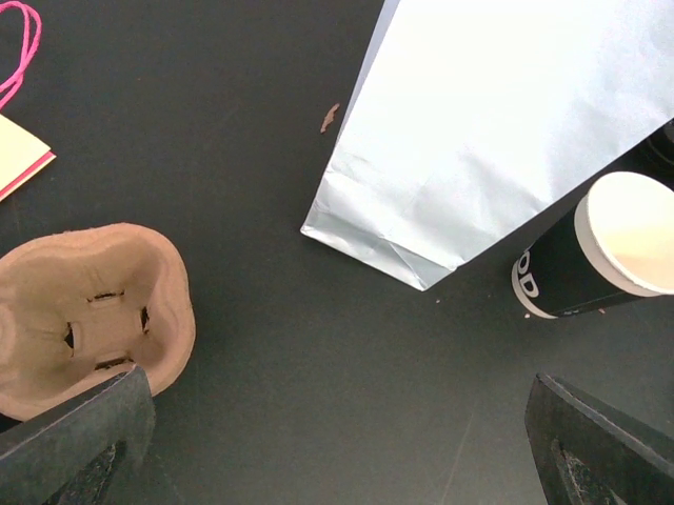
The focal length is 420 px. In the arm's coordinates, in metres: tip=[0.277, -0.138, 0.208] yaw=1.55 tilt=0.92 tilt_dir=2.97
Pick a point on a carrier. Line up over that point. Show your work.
Carrier: pixel (90, 316)
Where the gripper would land: (282, 437)
Gap right in the image ≈ -0.128 m
Gap up in the image ≈ 0.067 m
Image right, in the arm's axes = (cos(yaw), sin(yaw)) = (cos(1.55), sin(1.55)) = (0.021, 1.000)
Image up, in the arm's axes = (-sin(yaw), cos(yaw)) = (-1.000, 0.021)
Move = gap right × image right + gap up × image up = -0.128 × (0.021, 1.000) + 0.067 × (-1.000, 0.021) = (-0.070, -0.127) m
Goal = tip + move = (0.277, -0.138) + (-0.070, -0.127) = (0.207, -0.265) m
Length of the move = √((-0.070)² + (-0.127)²) = 0.145 m
Lined up before moving (within 0.02 m)? 0.145 ≥ 0.02, so no
